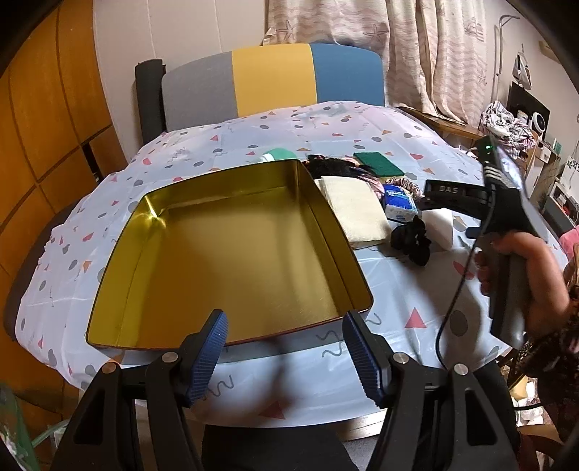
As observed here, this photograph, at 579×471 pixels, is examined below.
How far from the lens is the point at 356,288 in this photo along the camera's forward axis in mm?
192

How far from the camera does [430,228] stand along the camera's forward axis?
0.261 m

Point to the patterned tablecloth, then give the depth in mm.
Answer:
(416, 290), 220 mm

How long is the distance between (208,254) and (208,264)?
16 mm

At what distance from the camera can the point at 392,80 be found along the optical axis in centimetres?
90.6

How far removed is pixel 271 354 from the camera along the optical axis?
0.599ft

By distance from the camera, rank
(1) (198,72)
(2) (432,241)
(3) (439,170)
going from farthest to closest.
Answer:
(1) (198,72), (3) (439,170), (2) (432,241)

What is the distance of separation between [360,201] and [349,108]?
0.657m

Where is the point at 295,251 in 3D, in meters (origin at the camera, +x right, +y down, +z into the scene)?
(0.013, -0.002, 0.268)

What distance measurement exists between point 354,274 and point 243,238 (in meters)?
0.157

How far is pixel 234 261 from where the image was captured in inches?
10.40

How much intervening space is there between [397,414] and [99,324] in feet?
0.856

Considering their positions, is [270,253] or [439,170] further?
[439,170]

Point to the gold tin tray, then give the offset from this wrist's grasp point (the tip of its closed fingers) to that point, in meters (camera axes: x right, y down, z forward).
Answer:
(119, 268), offset (-0.216, -0.014, 0.103)

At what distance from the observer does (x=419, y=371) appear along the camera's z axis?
0.200ft

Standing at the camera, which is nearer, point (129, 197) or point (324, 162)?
point (324, 162)

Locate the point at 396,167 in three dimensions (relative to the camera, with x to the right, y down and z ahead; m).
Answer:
(0.222, -0.171, 0.380)

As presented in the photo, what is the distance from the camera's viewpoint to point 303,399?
159 millimetres

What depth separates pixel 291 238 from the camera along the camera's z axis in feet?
0.926
